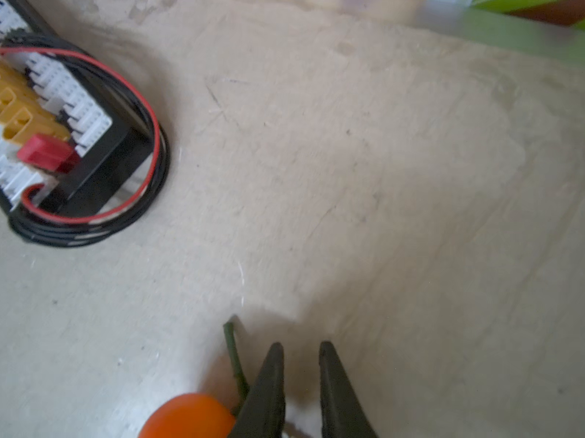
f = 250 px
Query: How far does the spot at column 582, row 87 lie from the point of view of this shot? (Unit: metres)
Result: About 0.103 m.
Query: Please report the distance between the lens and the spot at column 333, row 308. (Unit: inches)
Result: Close to 4.1 in.
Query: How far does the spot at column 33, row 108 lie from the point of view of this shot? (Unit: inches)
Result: About 4.5 in.
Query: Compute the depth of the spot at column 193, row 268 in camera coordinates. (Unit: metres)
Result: 0.117 m from the camera.
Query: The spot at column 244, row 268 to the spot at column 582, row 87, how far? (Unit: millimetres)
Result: 164 mm
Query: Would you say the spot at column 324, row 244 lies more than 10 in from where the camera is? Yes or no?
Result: No
